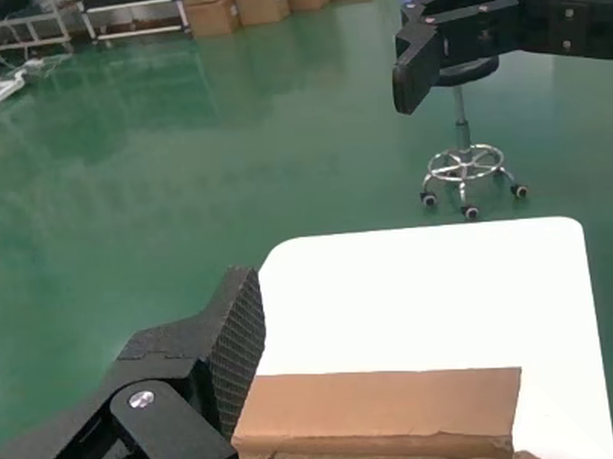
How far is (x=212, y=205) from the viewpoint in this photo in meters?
3.248

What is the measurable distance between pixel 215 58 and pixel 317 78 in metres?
1.160

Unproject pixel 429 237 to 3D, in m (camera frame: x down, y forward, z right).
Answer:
(0.015, 1.181, 0.224)

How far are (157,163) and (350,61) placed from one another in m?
1.673

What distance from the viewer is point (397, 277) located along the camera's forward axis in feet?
3.614

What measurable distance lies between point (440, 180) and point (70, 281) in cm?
156.4

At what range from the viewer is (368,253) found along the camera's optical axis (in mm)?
1188

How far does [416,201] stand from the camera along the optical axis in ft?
9.296

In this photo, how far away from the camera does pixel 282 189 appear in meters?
3.235

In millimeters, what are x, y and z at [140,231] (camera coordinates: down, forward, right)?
(13, 3173, -726)

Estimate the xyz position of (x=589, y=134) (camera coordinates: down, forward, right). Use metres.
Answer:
(-0.430, 2.805, 1.263)

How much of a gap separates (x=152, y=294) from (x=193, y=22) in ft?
13.512

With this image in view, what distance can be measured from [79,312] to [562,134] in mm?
2132

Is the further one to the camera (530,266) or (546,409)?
(530,266)

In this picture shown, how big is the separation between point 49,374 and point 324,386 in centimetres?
209.0

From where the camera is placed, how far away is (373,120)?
370.8cm

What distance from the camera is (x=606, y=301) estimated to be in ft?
6.065

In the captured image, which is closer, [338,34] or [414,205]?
[414,205]

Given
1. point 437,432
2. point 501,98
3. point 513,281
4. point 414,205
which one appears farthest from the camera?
point 501,98

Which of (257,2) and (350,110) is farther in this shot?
(257,2)

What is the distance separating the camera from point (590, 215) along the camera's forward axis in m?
2.261

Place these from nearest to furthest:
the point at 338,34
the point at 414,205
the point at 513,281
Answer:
the point at 513,281 → the point at 414,205 → the point at 338,34

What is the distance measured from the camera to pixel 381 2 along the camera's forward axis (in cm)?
615.2
